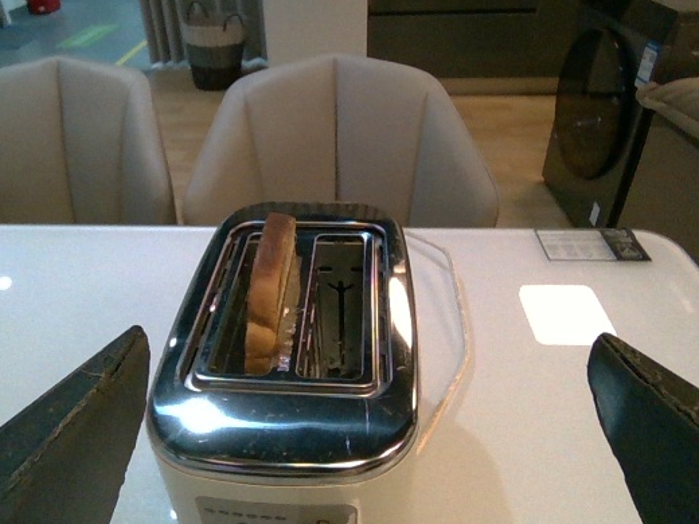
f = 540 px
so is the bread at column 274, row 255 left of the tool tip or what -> Yes.
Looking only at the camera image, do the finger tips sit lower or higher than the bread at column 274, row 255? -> In the camera image, the finger tips appear lower than the bread at column 274, row 255.
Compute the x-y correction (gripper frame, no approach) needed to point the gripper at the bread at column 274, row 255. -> The gripper should go 4.1 centimeters to the left and 11.8 centimeters down.
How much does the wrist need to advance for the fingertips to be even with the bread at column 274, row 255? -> Around 21.5 centimeters to go.
